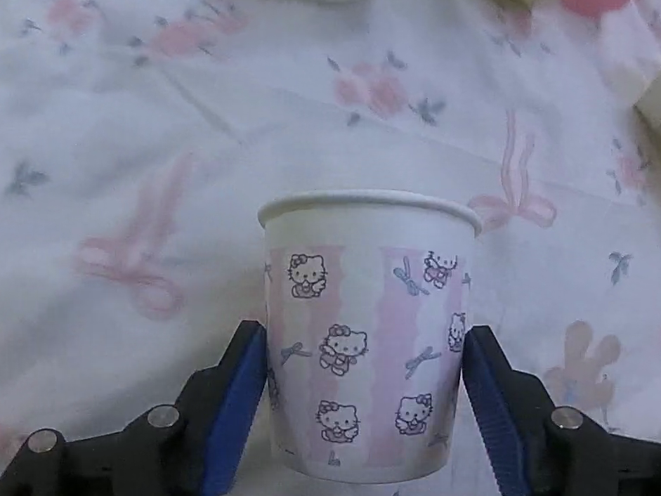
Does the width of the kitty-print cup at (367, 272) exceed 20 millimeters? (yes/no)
Yes

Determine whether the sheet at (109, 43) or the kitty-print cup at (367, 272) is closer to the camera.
The kitty-print cup

